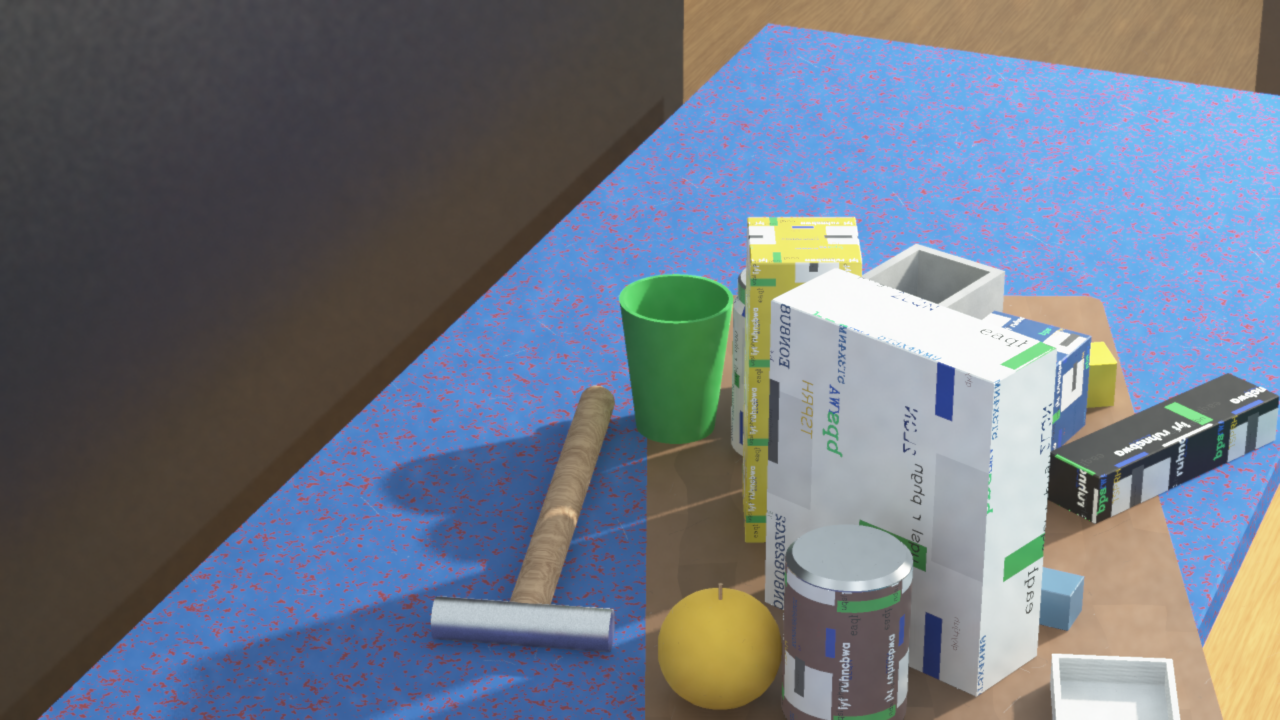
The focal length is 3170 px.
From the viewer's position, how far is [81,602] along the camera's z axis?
6.847 ft

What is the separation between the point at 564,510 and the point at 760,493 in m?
0.13

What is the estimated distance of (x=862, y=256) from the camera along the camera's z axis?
2.47 metres

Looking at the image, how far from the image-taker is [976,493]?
6.052ft

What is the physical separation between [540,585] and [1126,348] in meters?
0.57

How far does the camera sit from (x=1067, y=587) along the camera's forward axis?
1.97 meters

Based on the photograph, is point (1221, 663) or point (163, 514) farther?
point (1221, 663)

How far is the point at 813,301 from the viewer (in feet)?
6.24

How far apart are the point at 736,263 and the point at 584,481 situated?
0.40m

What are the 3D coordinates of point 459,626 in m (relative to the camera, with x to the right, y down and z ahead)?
(-0.111, 0.163, 1.943)

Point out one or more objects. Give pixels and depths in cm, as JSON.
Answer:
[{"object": "box", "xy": [916, 460], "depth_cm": 186.8}, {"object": "can", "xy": [846, 625], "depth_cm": 181.6}]

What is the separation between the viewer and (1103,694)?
189.9cm

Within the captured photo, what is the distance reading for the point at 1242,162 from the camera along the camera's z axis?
263.5 centimetres

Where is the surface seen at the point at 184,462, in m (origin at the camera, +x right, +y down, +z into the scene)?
(-0.314, 0.071, 2.189)

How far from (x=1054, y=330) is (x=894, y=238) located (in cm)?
32.9

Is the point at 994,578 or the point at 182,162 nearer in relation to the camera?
the point at 994,578

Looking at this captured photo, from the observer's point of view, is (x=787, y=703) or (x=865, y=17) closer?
(x=787, y=703)

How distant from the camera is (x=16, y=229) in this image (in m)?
1.93
